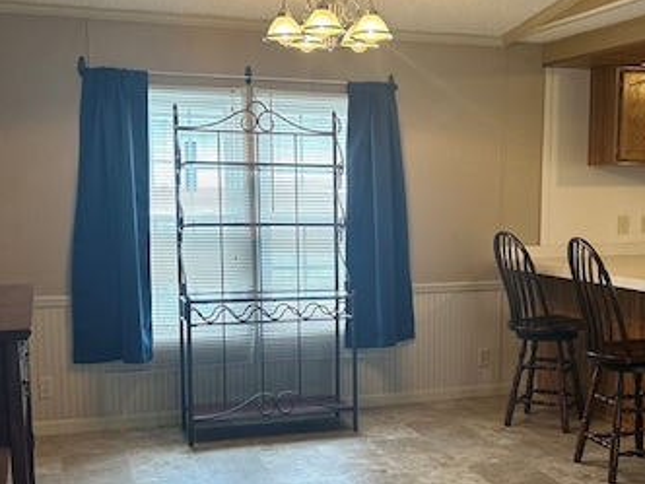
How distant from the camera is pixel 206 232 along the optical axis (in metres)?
5.03

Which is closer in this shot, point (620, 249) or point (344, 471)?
point (344, 471)

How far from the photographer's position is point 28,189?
4.81 m

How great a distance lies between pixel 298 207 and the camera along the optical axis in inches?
202

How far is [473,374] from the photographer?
5.53 meters

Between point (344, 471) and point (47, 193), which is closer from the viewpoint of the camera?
point (344, 471)

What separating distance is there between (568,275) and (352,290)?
1220 millimetres

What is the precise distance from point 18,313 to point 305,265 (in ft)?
7.86

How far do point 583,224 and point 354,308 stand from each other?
64.9 inches

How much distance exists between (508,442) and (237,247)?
1.83m

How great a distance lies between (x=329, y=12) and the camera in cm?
351

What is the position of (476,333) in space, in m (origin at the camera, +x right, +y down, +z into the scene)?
(0.97, 0.57, 5.51)

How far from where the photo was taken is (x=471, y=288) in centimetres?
547

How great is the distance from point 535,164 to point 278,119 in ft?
5.32

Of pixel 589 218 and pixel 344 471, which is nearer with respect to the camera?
pixel 344 471

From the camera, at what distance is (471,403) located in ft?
17.6

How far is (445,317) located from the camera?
5449 millimetres

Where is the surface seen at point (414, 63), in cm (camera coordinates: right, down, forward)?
(55, -105, 531)

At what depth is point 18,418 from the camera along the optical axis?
2.65 meters

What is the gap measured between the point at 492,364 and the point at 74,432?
2484mm

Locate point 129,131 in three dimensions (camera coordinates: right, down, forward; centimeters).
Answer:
(-98, -56, 482)
